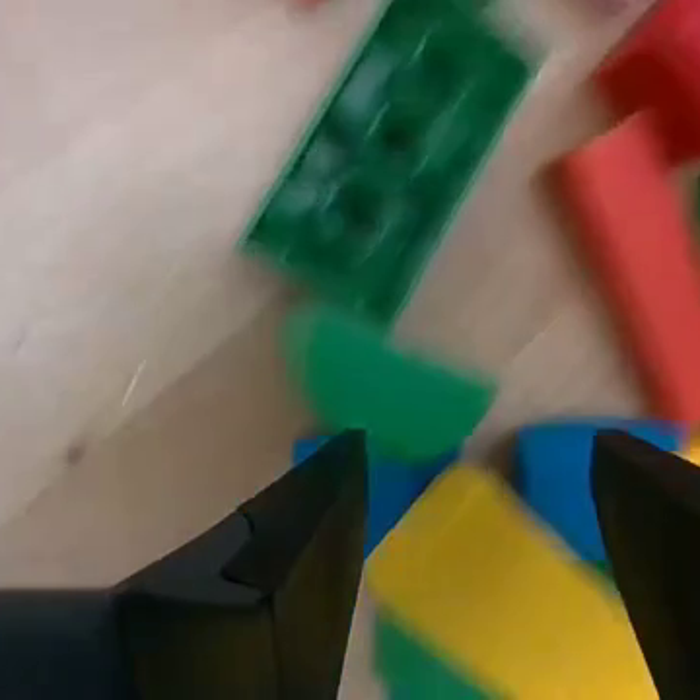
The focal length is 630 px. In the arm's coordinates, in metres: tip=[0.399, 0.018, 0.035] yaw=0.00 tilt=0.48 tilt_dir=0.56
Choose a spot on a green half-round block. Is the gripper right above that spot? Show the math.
Green half-round block: at (382, 389)
Going straight down, the gripper lands at: (438, 447)
Error right in the image ≈ -0.011 m
Error up in the image ≈ 0.012 m
Image right, in the arm's axes = (cos(yaw), sin(yaw)) = (cos(0.00), sin(0.00)) = (1.000, 0.000)
Image up, in the arm's axes = (-sin(yaw), cos(yaw)) = (0.000, 1.000)
Move = error right · image right + error up · image up = -0.011 · (1.000, 0.000) + 0.012 · (0.000, 1.000) = (-0.011, 0.012) m
Target = tip + move = (0.399, 0.018) + (-0.011, 0.012) = (0.388, 0.030) m
Distance to move = √((-0.011)² + 0.012²) = 0.016 m
Lined up (within 0.02 m)? 0.016 < 0.02, so yes
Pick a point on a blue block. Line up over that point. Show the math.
Blue block: at (555, 444)
Going straight down, the gripper lands at: (438, 447)
Error right in the image ≈ 0.032 m
Error up in the image ≈ -0.004 m
Image right, in the arm's axes = (cos(yaw), sin(yaw)) = (cos(0.00), sin(0.00)) = (1.000, 0.000)
Image up, in the arm's axes = (-sin(yaw), cos(yaw)) = (0.000, 1.000)
Move = error right · image right + error up · image up = 0.032 · (1.000, 0.000) + (-0.004) · (0.000, 1.000) = (0.032, -0.004) m
Target = tip + move = (0.399, 0.018) + (0.032, -0.004) = (0.431, 0.014) m
Distance to move = √(0.032² + (-0.004)²) = 0.032 m
Lined up before moving (within 0.02 m)? 0.032 ≥ 0.02, so no
